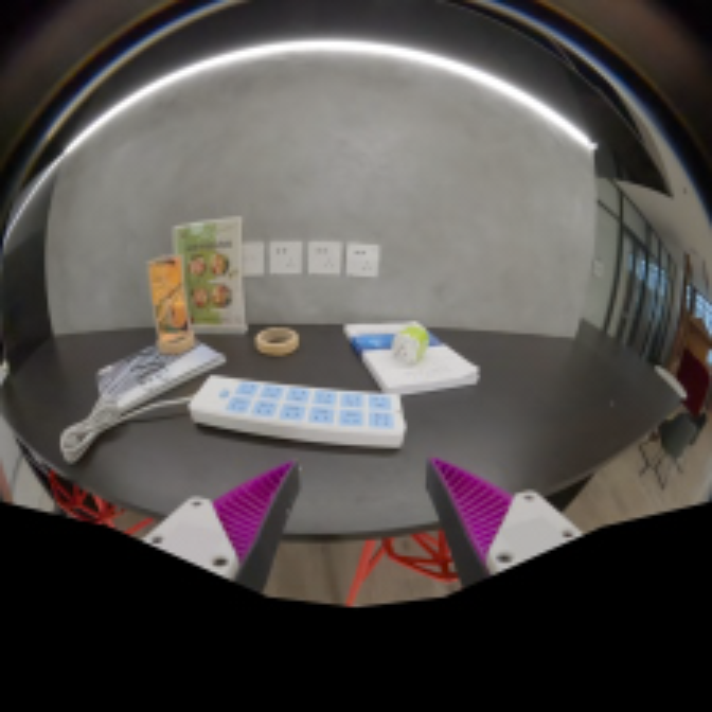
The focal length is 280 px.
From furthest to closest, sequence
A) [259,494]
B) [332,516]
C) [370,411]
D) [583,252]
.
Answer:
[583,252] > [370,411] > [332,516] > [259,494]

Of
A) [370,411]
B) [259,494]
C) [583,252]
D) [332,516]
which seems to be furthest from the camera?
[583,252]

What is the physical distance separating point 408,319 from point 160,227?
0.798m

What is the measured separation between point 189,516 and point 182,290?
1.958 ft

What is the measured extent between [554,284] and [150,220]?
1.357 metres

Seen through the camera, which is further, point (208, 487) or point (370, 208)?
point (370, 208)

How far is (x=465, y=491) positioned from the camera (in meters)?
0.114

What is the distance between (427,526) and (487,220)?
2.610 feet

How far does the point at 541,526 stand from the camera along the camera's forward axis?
67 mm

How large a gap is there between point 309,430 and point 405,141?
0.737 m

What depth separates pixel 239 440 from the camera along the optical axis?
364mm

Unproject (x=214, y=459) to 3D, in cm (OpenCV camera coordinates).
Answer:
(-19.4, 14.2, 32.5)

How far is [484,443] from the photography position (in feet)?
1.273

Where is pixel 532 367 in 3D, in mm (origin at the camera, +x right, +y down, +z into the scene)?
(467, 32, 633)

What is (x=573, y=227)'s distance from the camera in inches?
27.80

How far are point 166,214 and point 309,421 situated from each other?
71.5 centimetres

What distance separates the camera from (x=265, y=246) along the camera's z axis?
66.2 cm

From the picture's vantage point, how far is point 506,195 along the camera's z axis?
657 millimetres

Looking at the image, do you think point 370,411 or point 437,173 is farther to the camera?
point 437,173

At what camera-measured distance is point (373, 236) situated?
690mm

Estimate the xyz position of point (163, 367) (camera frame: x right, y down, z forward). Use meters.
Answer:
(-0.417, 0.026, 0.496)

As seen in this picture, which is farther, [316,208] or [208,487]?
[316,208]

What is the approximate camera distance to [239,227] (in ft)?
1.910
